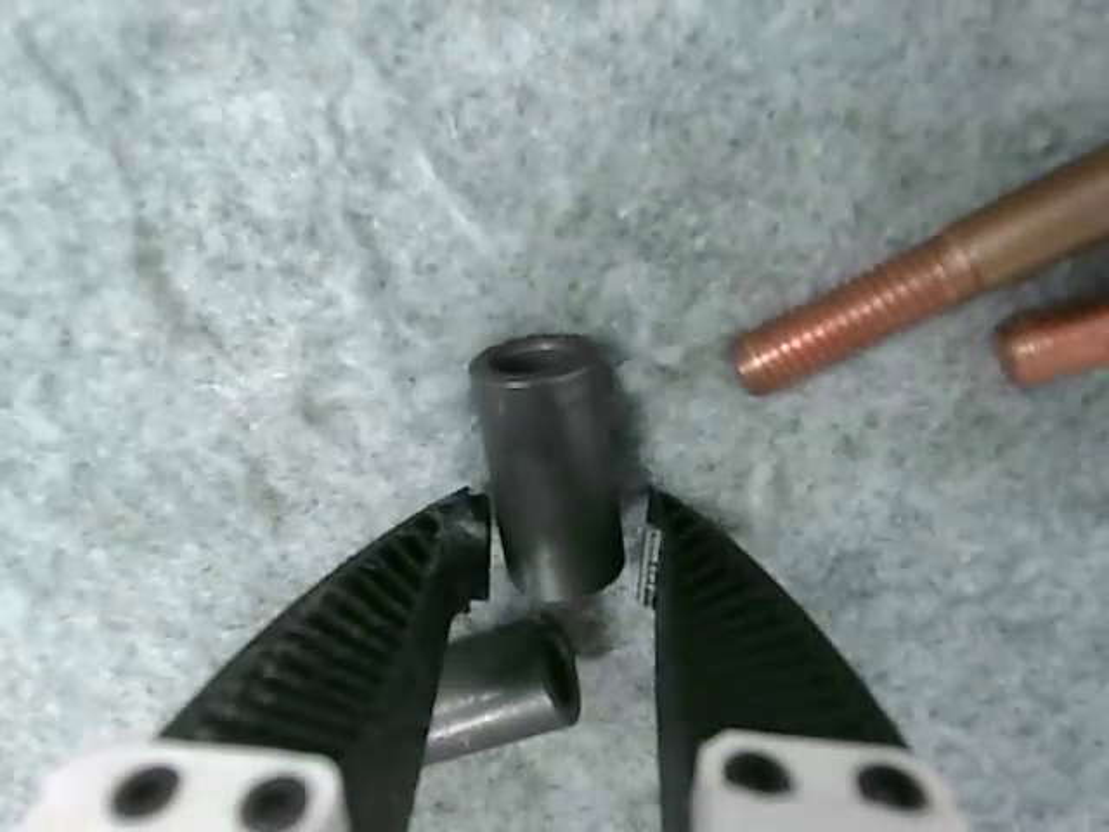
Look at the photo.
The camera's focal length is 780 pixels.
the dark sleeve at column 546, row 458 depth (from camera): 10.8 cm
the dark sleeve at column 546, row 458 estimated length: 4.0 cm
